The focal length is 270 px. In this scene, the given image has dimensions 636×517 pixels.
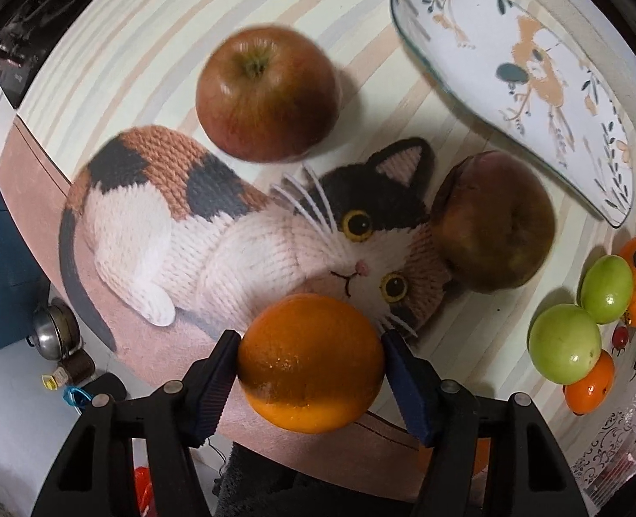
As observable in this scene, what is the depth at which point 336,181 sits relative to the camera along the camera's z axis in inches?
5.34

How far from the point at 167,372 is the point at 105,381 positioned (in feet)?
4.652

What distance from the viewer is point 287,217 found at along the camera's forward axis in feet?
0.450

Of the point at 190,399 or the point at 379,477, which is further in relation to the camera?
the point at 379,477

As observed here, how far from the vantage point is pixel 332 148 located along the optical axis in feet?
0.439

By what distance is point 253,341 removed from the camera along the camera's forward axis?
0.096 m

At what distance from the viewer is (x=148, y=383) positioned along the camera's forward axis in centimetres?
14.8

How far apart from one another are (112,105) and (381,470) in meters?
0.346

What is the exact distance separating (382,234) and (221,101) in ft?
0.328

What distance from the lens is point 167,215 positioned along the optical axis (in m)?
0.137

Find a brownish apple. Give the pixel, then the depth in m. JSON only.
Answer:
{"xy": [494, 222], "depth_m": 0.086}

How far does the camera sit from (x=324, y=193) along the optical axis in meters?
0.136

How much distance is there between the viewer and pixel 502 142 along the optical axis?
13.2cm

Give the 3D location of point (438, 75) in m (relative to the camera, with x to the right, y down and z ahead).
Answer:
(0.062, -0.093, 0.101)

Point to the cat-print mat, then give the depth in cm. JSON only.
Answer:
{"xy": [203, 246], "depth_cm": 13.9}

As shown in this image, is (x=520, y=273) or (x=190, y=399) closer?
(x=190, y=399)

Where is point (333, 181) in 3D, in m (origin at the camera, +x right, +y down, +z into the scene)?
(0.008, -0.040, 0.136)

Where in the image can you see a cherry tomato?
(619,337)

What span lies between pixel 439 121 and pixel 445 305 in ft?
0.359

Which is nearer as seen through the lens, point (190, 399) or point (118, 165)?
point (190, 399)

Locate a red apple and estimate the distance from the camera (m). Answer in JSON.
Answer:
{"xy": [268, 94], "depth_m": 0.077}
